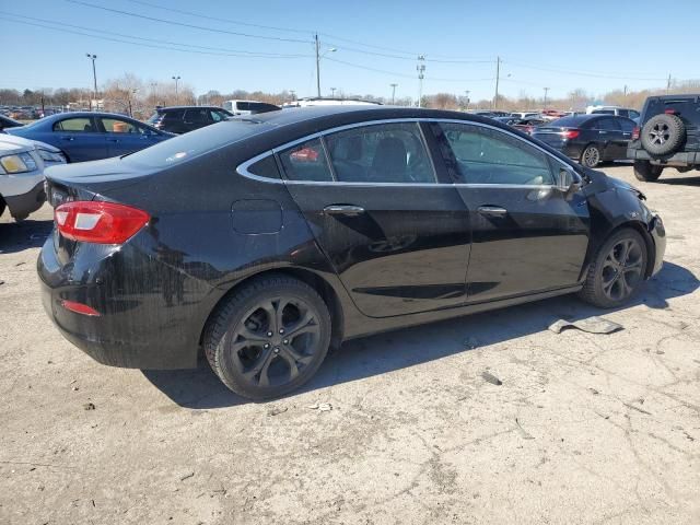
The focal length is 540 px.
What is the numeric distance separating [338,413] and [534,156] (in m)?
2.34

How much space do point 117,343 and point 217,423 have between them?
0.67 m

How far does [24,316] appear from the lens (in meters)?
4.18

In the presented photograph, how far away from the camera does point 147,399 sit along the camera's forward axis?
10.1 ft

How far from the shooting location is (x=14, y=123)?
13.2 meters

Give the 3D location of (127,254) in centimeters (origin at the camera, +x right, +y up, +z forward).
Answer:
(-107, 4, 259)

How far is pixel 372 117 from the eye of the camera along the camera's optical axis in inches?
132

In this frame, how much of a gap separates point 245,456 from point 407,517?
84cm

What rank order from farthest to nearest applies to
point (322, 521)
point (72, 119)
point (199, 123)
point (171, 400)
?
point (199, 123) > point (72, 119) > point (171, 400) > point (322, 521)

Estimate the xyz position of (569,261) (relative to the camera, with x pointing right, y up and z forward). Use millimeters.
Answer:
(1660, 4, 4074)

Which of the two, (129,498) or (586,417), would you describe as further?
(586,417)

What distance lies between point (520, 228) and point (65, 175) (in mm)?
2853

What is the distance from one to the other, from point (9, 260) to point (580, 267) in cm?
557

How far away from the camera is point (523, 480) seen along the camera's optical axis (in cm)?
246

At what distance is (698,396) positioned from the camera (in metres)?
3.18

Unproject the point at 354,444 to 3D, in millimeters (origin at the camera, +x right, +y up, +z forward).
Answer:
(25, -919, 2717)

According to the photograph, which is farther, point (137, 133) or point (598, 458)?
point (137, 133)

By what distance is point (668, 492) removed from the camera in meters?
2.39

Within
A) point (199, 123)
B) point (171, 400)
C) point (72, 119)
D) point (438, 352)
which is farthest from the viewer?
point (199, 123)

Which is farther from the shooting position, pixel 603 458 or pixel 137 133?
pixel 137 133

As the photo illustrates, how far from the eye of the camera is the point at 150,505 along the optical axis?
229 centimetres

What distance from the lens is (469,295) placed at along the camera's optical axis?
3.65 m

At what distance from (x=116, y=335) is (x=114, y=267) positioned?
0.36 metres
